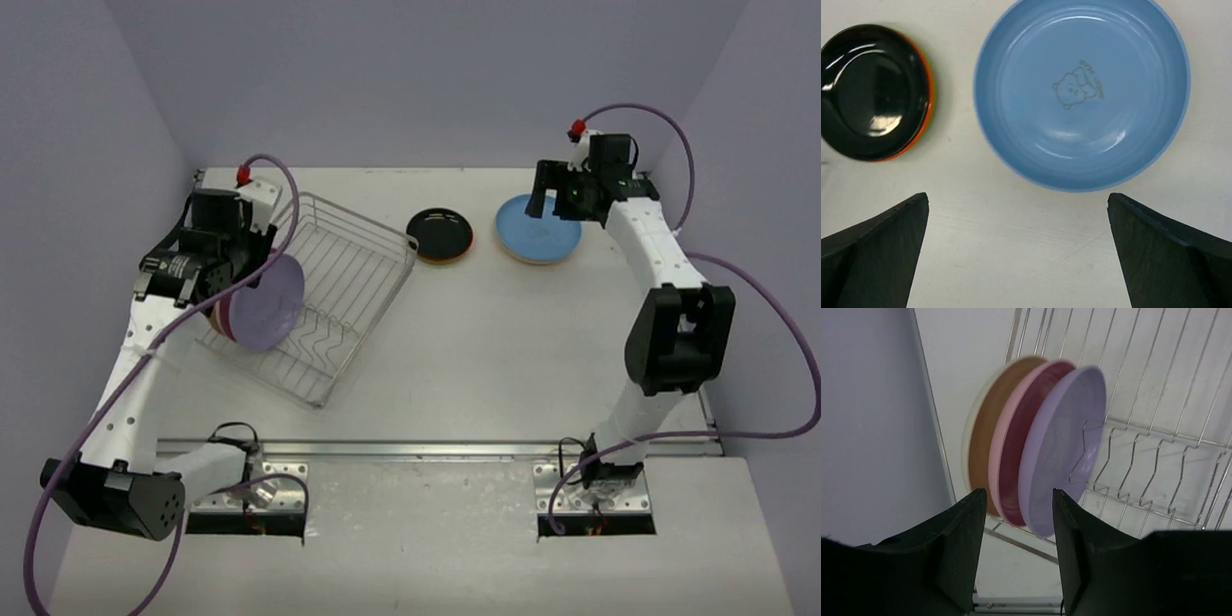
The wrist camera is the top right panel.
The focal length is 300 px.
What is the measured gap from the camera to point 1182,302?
0.082 metres

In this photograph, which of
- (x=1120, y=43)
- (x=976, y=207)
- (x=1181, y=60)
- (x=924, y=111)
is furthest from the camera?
(x=976, y=207)

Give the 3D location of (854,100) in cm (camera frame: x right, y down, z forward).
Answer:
(-19.8, -6.2, 33.9)

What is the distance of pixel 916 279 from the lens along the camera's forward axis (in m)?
0.359

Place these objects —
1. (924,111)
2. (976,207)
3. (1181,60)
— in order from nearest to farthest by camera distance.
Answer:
(1181,60) < (924,111) < (976,207)

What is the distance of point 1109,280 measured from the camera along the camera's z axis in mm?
318

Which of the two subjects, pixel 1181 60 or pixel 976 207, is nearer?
pixel 1181 60

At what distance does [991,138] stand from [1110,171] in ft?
0.394

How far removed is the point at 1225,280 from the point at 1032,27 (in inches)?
11.11

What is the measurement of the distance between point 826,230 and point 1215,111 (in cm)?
46.8

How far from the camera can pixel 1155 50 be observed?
0.284 meters

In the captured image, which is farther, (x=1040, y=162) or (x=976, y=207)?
(x=976, y=207)

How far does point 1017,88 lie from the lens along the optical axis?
0.309 metres

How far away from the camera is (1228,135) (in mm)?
289

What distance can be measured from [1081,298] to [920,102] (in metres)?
0.272

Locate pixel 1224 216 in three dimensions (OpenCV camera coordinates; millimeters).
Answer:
(193, 61, 294)

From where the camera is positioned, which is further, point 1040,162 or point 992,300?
point 992,300

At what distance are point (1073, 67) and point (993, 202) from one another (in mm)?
167

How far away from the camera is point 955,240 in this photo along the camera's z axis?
346mm

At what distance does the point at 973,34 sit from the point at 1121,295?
321mm

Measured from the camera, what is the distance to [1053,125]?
0.306m

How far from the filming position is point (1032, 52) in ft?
0.997

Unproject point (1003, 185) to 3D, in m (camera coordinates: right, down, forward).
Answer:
(-0.026, 0.035, 0.332)
